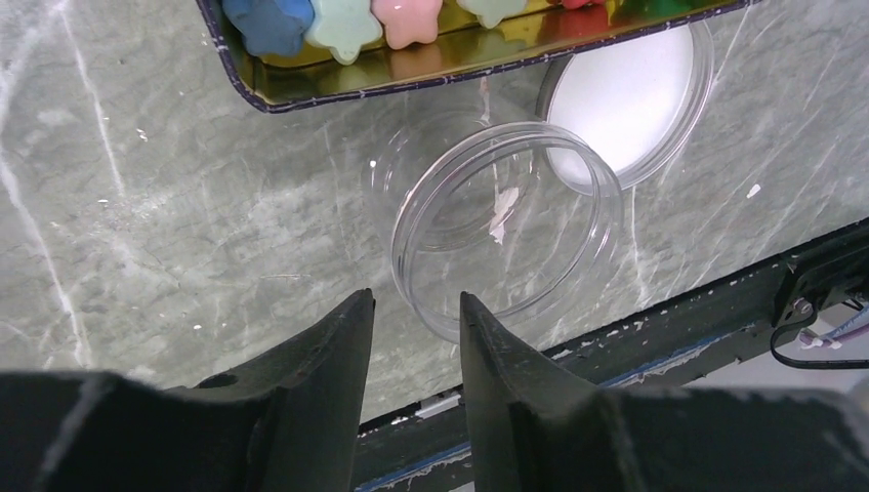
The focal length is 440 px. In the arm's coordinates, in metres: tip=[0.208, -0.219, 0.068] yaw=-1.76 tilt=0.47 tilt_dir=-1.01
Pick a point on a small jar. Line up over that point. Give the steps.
Small jar: pixel (493, 233)
Going straight down, the gripper lands at: (372, 219)
Gap right in the image ~ 0.061 m
Gap up in the image ~ -0.019 m
Image right, in the arm's axes = (cos(yaw), sin(yaw)) = (cos(-1.76), sin(-1.76)) = (-0.188, -0.982)
Image up, in the arm's axes = (-sin(yaw), cos(yaw)) = (0.982, -0.188)
Move = gap right * image right + gap up * image up = 0.061 * (-0.188, -0.982) + (-0.019) * (0.982, -0.188) = (-0.030, -0.056) m
Target = tip + move = (0.208, -0.219) + (-0.030, -0.056) = (0.178, -0.275) m
Length of the move = sqrt((-0.030)**2 + (-0.056)**2) = 0.064 m
Lined up to begin with (within 0.02 m)? 0.064 >= 0.02, so no
